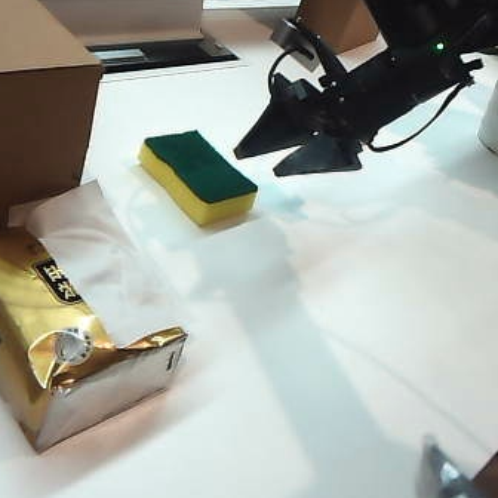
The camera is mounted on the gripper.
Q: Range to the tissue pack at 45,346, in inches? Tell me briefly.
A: 15.3 inches.
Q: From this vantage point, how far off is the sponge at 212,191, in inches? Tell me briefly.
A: Roughly 24.4 inches from the viewpoint.
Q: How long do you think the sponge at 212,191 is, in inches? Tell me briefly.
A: Somewhere around 4.3 inches.
